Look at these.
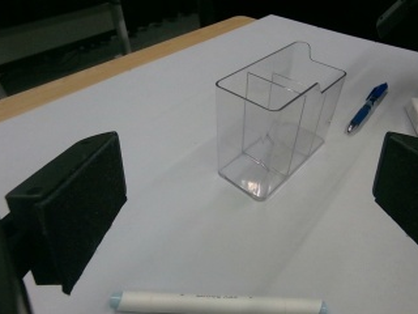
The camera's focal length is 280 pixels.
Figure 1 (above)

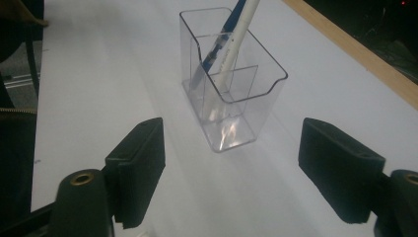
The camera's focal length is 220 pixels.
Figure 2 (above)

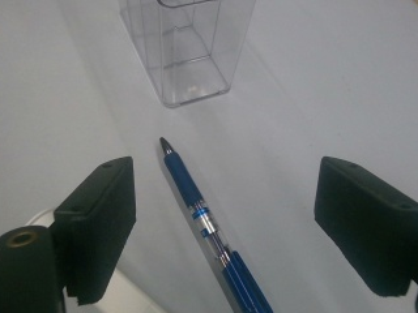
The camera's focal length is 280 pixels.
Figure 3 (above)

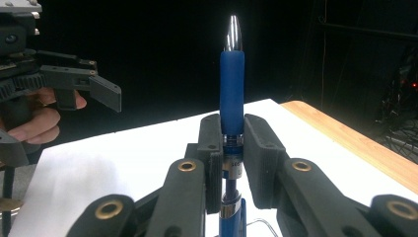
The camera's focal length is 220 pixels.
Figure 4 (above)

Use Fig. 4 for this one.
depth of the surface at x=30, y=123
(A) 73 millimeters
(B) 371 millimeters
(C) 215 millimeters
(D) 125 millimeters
(C)
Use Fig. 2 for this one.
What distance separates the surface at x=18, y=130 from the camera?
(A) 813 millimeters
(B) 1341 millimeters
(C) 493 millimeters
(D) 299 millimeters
(D)
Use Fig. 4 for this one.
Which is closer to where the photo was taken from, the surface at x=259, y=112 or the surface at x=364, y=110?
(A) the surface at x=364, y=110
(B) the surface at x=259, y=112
(B)
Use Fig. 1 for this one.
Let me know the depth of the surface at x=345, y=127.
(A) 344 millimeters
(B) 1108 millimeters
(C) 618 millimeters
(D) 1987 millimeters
(A)
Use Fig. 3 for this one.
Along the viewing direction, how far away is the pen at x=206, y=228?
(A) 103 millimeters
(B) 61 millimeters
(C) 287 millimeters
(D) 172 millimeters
(D)
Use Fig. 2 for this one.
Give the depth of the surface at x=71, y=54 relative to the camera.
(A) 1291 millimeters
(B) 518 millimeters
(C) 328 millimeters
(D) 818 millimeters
(C)
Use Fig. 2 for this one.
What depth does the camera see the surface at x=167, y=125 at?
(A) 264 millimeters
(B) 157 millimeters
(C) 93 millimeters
(A)
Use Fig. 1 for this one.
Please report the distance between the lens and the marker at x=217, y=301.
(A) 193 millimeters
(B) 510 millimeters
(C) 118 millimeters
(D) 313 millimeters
(A)
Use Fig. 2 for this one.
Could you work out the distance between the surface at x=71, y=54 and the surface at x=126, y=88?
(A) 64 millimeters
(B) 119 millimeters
(B)
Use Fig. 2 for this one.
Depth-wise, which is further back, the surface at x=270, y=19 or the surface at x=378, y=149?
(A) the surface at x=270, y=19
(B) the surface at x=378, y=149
(A)
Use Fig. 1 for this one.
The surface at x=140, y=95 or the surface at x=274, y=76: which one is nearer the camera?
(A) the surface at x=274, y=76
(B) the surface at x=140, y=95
(A)
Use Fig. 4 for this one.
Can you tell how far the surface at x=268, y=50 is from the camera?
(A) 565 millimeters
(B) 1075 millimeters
(B)
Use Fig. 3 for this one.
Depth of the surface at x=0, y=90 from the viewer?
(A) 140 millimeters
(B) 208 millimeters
(B)
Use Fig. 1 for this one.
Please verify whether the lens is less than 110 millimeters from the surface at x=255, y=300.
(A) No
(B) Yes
(A)
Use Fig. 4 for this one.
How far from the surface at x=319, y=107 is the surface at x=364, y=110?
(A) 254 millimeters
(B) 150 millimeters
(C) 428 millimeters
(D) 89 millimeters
(A)
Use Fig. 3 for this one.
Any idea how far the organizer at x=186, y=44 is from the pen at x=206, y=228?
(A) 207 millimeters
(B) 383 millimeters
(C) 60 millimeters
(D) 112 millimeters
(D)
